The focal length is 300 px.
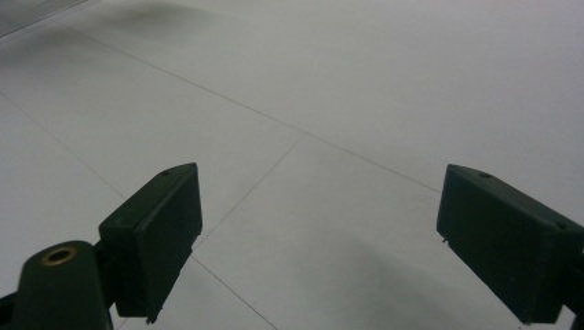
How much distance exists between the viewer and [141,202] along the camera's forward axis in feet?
0.236

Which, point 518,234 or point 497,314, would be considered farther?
point 497,314

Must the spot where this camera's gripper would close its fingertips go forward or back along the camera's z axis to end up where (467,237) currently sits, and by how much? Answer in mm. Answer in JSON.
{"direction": "back", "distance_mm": 31}

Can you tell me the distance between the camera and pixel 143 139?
19.5 cm

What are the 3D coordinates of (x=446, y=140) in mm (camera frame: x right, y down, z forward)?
(87, -13, 167)

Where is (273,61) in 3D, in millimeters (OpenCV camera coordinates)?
(-14, -83, 239)

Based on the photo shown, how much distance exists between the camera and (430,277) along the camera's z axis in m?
0.122

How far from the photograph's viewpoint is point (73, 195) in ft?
0.555

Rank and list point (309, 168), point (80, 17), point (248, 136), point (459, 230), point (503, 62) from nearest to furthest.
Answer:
point (459, 230)
point (309, 168)
point (248, 136)
point (503, 62)
point (80, 17)

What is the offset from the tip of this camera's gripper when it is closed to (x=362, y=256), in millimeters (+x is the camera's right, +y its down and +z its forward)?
(22, 34, 18)

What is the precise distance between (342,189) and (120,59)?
23.7cm

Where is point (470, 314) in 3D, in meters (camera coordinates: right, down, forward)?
(0.067, 0.056, 0.112)

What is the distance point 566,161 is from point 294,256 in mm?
145

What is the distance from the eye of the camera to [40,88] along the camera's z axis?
249 millimetres

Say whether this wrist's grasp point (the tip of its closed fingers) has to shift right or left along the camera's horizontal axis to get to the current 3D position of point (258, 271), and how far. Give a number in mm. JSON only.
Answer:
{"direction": "left", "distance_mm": 23}

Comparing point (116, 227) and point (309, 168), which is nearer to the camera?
point (116, 227)

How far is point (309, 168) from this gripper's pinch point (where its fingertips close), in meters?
0.053

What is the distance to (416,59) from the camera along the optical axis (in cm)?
22.0

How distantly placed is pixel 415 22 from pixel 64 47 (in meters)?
0.335

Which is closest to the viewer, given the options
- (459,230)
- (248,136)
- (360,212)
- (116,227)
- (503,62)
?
(116,227)

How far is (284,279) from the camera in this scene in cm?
12.7

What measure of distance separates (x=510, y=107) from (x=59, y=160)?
0.282m

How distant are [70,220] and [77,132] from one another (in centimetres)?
7.7

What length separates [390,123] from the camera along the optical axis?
181mm

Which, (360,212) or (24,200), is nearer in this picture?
(360,212)

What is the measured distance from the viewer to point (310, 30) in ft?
0.867

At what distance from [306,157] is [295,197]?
0.089 feet
